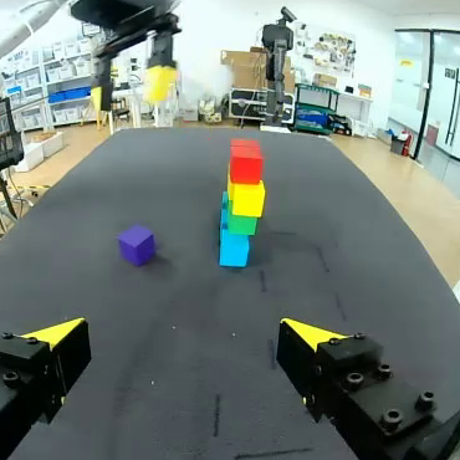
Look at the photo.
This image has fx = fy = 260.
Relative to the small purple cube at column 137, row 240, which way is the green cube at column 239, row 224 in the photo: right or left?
right

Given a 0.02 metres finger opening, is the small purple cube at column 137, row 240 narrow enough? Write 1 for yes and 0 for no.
0

